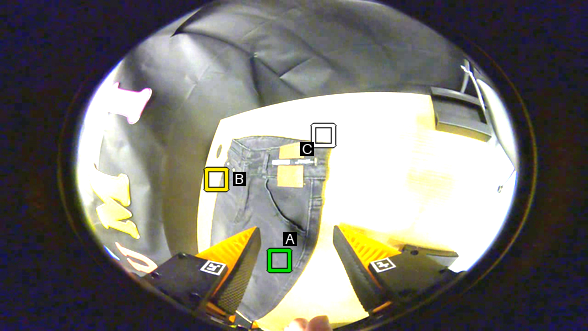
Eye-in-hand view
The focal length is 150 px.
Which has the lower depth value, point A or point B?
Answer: point A
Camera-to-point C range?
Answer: 209 mm
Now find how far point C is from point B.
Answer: 384 mm
